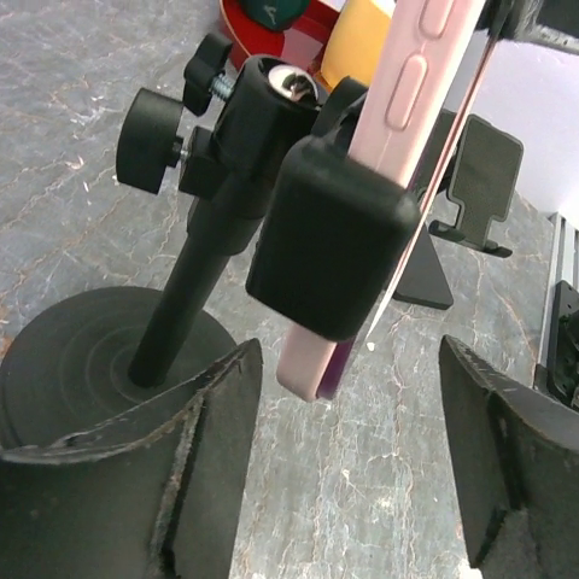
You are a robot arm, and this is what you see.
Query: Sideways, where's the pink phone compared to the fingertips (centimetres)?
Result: 1.2cm to the right
